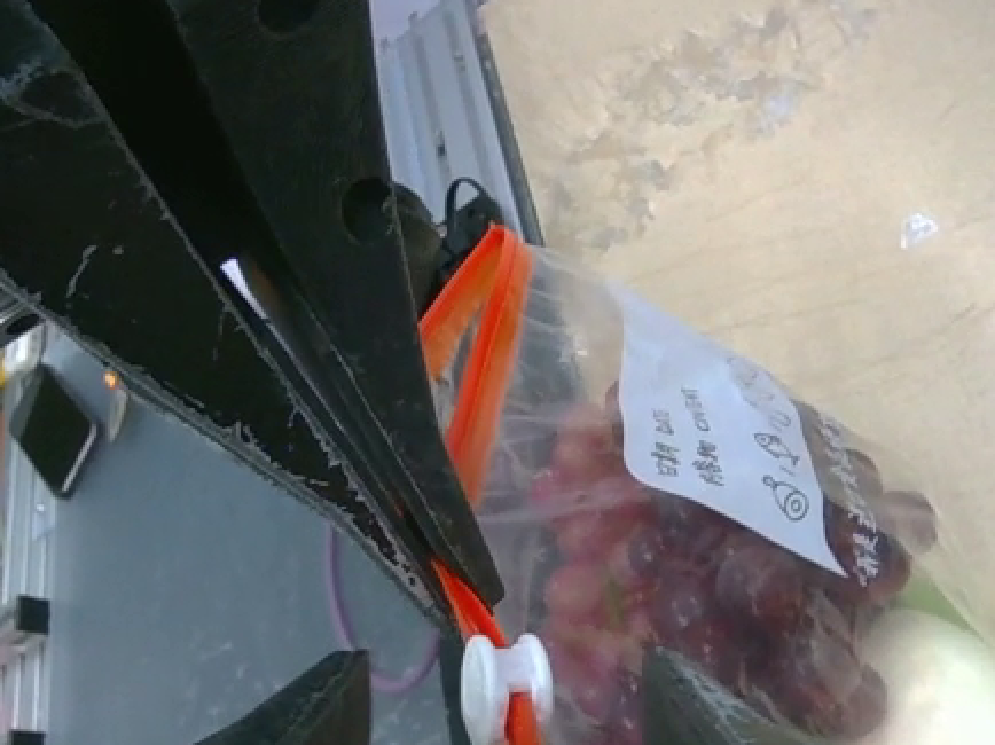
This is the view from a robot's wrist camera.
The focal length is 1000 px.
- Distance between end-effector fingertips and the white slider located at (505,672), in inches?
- roughly 0.7 in
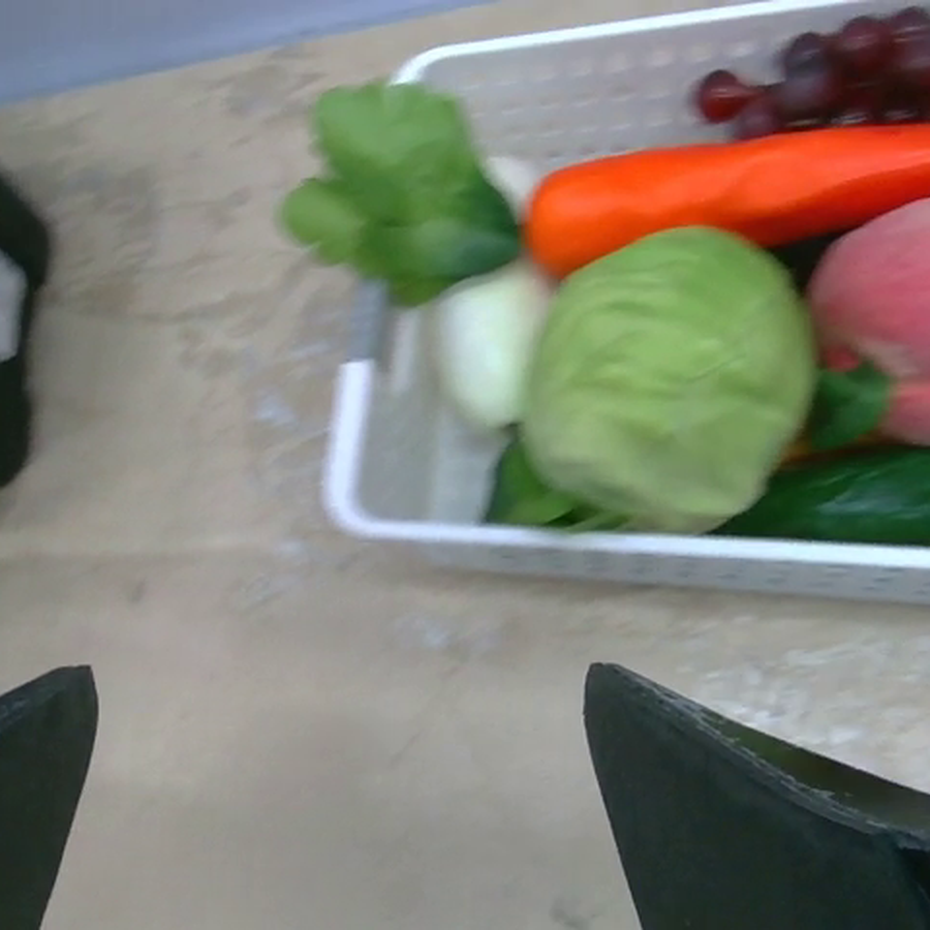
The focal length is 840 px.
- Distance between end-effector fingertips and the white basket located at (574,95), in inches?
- roughly 11.5 in
